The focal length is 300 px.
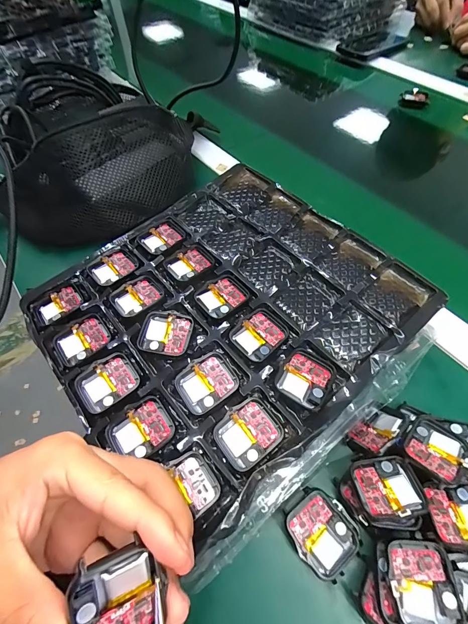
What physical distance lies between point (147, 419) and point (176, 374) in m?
0.037

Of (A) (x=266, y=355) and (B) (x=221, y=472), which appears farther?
(A) (x=266, y=355)

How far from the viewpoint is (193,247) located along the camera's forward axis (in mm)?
297

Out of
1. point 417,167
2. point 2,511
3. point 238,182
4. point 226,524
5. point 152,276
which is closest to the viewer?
point 2,511

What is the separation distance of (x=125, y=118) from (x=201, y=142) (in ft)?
0.481

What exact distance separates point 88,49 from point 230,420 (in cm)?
56.9

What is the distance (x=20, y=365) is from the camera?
3.376 feet

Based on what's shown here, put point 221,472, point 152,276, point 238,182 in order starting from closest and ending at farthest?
point 221,472 < point 152,276 < point 238,182

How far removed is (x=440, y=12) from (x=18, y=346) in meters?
1.475

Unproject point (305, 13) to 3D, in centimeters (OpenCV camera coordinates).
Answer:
(15.2, -63.8, 64.2)

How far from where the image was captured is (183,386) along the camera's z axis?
0.229 metres

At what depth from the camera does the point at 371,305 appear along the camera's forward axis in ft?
0.837

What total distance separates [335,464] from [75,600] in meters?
0.188

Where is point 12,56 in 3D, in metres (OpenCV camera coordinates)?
(-0.308, -0.356, 0.418)

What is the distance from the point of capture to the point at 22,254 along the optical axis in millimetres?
359

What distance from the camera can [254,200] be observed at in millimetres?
333

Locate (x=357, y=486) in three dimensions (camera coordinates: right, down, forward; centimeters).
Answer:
(8.6, 12.1, 20.9)

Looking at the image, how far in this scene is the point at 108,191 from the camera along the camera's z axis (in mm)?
337

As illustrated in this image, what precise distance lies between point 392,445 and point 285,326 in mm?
116

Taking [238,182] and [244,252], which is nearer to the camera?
[244,252]

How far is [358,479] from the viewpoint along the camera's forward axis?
210 millimetres

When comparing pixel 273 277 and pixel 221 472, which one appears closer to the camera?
pixel 221 472

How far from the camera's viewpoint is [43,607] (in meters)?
0.120
